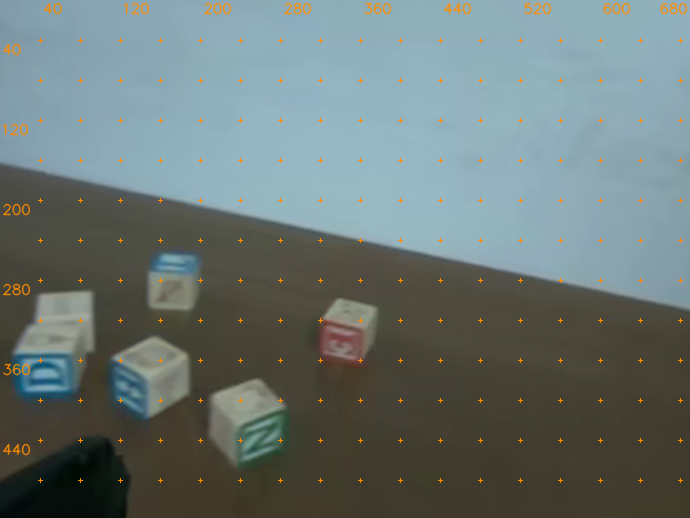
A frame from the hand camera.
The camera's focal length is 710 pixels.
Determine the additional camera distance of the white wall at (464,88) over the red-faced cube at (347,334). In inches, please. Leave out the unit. 3.9
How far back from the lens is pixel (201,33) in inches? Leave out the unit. 25.1
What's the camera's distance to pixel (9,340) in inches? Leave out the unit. 19.4
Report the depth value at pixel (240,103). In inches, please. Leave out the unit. 25.8
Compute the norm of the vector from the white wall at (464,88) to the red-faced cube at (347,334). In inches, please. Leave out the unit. 9.5
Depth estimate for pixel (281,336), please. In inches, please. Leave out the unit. 20.5
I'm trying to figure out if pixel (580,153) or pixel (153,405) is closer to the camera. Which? pixel (153,405)
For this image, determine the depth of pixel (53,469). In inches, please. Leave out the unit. 3.5
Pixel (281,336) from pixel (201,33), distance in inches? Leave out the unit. 11.5
